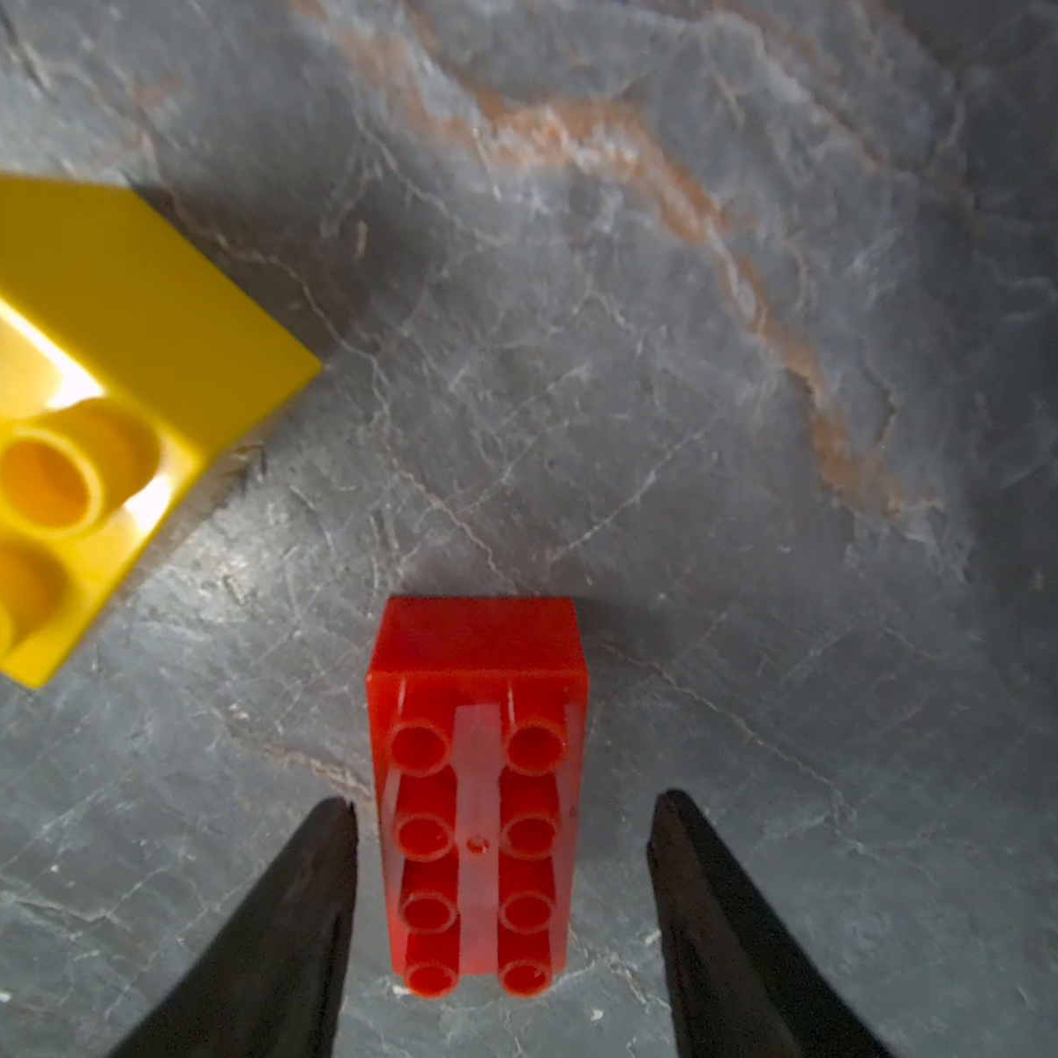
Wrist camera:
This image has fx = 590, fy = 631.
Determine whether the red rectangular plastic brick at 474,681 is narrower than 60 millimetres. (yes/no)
yes
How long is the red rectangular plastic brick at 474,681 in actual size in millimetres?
60
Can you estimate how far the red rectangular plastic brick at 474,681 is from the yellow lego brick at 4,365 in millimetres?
61
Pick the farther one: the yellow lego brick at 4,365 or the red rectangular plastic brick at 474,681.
red rectangular plastic brick
